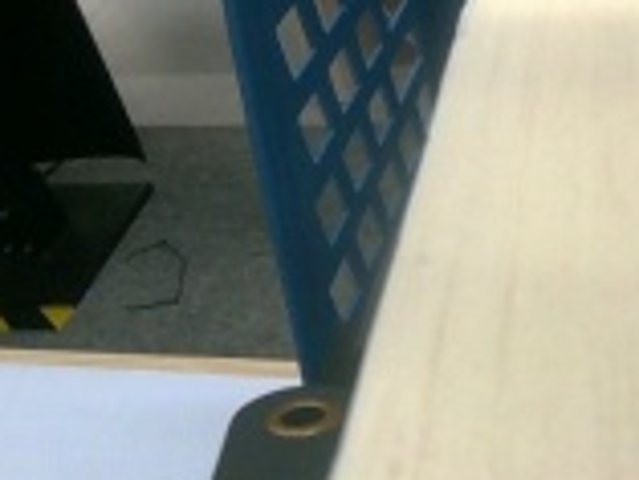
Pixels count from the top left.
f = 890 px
Q1. what is the distance from camera to the point at x=177, y=225 minus the distance to the rack near x=319, y=30
(in millimeters) Return JSON.
A1. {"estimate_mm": 1406}

Q2. what is the distance from camera to the point at x=400, y=124 minus the distance to the point at x=274, y=71
(in millimeters) Return JSON.
A2. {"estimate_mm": 58}

Q3. what is the distance from camera to the point at x=238, y=185 minus the distance to the point at x=286, y=233
(in millimeters) Return JSON.
A3. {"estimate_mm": 1461}

Q4. Is the gap between the camera and the point at x=364, y=148 smaller than 100 mm? Return JSON.
A4. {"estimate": false}

Q5. Any idea how far the point at x=177, y=225 is from the point at x=364, y=148? (in millimeters) Return JSON.
A5. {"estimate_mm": 1403}

